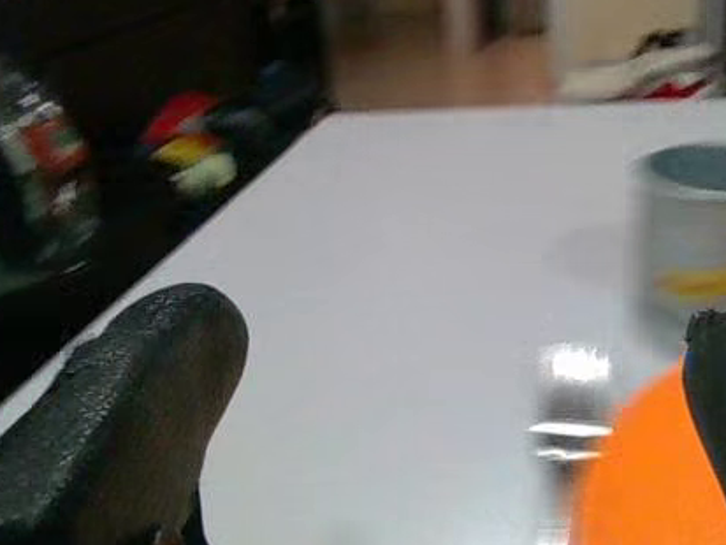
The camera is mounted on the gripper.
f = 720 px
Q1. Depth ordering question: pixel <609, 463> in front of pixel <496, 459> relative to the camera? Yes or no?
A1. Yes

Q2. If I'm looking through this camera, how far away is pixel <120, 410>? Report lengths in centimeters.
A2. 6.8 cm

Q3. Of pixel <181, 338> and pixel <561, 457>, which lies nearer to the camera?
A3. Pixel <181, 338>

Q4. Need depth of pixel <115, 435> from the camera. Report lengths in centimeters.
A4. 6.7 cm

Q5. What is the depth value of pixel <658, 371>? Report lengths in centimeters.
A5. 33.3 cm

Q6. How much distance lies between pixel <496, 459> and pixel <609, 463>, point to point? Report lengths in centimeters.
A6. 5.9 cm

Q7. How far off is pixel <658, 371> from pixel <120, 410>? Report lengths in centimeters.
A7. 31.3 cm

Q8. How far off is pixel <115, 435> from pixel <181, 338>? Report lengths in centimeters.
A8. 1.8 cm

